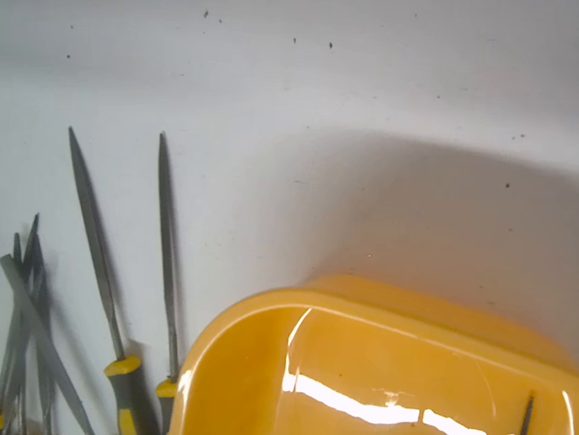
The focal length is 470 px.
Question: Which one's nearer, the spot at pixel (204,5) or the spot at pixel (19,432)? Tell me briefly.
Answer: The spot at pixel (204,5), by the look of it.

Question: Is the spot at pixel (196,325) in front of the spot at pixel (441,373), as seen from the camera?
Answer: no

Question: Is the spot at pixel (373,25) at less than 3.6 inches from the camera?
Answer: no

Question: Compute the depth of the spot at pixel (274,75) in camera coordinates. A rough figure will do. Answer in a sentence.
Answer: The spot at pixel (274,75) sits about 8 inches away.

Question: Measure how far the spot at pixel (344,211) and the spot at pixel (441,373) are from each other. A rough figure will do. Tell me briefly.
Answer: Just about 3 inches.

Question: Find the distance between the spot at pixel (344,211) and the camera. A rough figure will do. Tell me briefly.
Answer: Close to 8 inches.

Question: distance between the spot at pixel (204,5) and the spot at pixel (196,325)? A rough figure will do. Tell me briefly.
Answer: Straight line: 6 inches.

